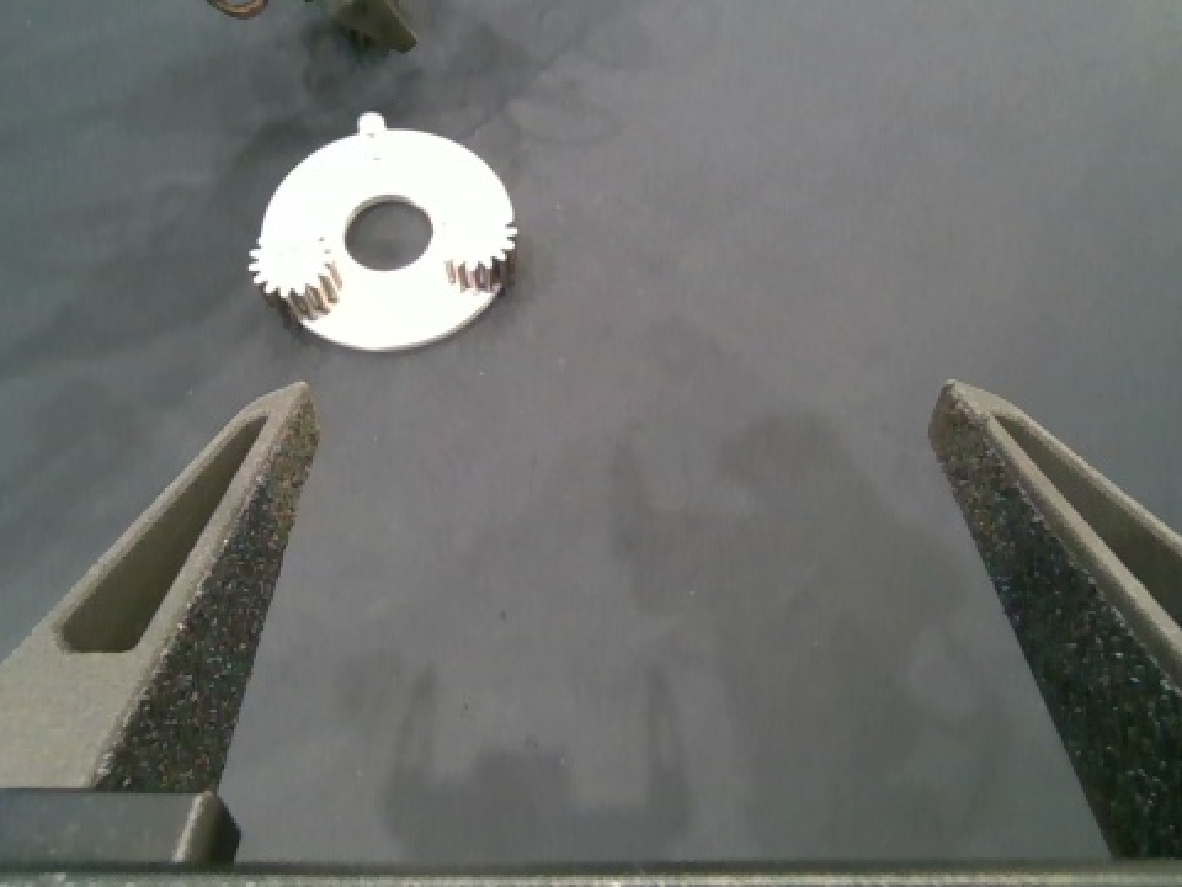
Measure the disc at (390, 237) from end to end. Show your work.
Actual size ≈ 13.8 cm
Edges: (304, 324), (475, 154)
Size in pixels = √((475 − 304)² + (324 − 154)²) = 241 px
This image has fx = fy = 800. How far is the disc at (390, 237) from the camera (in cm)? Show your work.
Depth = focal length × actual size / size in pixels = 800 × 13.8 / 241 = 45.8 cm
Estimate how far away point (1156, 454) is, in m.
0.41
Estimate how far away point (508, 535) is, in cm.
39.2
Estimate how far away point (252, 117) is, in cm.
47.6
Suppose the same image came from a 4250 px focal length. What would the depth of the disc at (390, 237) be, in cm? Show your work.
Depth = focal length × actual size / size in pixels = 4250 × 13.8 / 241 = 243.4 cm
